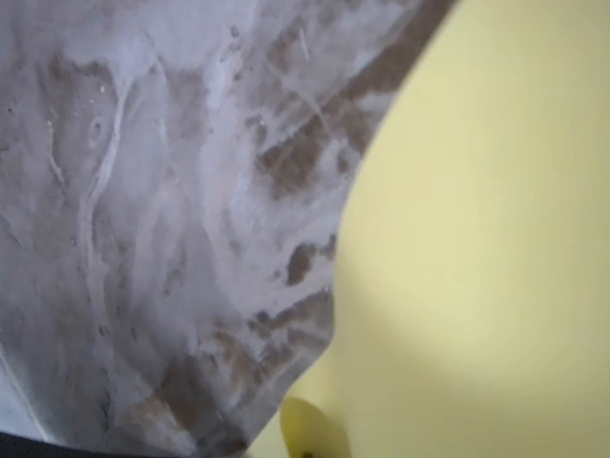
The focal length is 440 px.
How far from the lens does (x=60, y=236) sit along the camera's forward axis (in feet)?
0.433

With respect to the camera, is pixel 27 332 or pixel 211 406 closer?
pixel 211 406

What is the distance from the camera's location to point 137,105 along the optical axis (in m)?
0.104

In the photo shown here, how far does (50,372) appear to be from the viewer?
0.153 m

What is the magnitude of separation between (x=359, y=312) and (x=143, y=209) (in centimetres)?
6.1

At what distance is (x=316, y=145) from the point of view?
0.081 m

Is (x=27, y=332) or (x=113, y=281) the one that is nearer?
(x=113, y=281)

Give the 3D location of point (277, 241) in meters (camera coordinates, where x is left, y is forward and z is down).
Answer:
(0.006, 0.090, 0.002)

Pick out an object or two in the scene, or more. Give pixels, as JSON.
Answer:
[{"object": "paper", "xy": [528, 253]}]

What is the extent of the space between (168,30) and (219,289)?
2.13 inches

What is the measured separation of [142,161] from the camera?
10.6 cm

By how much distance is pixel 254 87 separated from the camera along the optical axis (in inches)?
3.36

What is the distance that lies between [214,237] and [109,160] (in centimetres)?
3.8

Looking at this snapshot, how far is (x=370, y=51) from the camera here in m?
0.072

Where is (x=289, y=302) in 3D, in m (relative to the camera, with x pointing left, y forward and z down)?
(0.003, 0.091, 0.014)

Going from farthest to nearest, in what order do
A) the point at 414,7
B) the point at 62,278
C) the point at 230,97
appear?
the point at 62,278 → the point at 230,97 → the point at 414,7

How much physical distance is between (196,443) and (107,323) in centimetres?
4.2

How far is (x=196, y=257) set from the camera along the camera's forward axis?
10.3cm
